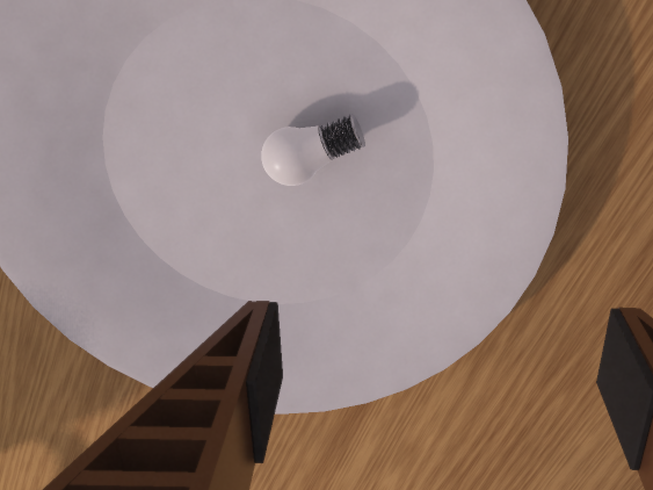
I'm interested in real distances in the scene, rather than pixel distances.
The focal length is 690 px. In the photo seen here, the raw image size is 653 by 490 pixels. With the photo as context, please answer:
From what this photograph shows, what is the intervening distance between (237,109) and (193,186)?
3.4 centimetres

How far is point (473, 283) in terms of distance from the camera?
25.3cm

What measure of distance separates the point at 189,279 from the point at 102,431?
96 mm

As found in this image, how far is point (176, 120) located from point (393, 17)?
0.08 meters

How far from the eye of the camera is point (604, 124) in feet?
0.77

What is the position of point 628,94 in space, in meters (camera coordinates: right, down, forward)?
(0.103, -0.051, 0.229)

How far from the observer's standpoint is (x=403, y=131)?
237mm

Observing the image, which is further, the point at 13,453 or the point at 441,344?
the point at 13,453

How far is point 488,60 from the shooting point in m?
0.21

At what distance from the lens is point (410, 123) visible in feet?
0.77

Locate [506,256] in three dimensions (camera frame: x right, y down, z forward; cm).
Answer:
(6.5, 0.4, 24.5)

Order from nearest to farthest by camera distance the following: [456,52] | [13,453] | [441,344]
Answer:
1. [456,52]
2. [441,344]
3. [13,453]

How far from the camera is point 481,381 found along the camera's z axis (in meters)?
0.29

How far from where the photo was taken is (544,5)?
0.714 feet

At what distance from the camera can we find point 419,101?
0.761 ft

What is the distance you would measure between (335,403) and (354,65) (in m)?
0.13
